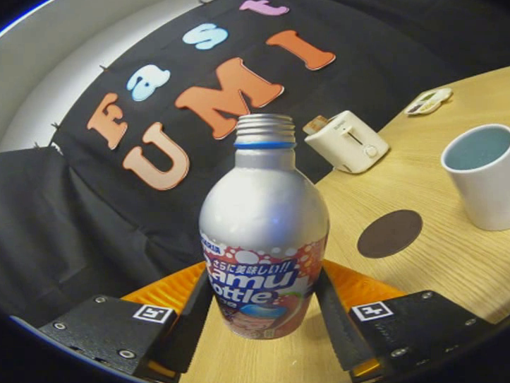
Can you estimate how wide the bottle at [264, 213] actually is?
Answer: 6.0cm.
For the dark round coaster at [393, 231] and the bottle at [264, 213], which is farther from the camera?
Answer: The dark round coaster.
How much is the distance from the bottle at [264, 213] to the dark round coaster at [393, 231]?
Answer: 23.9cm.
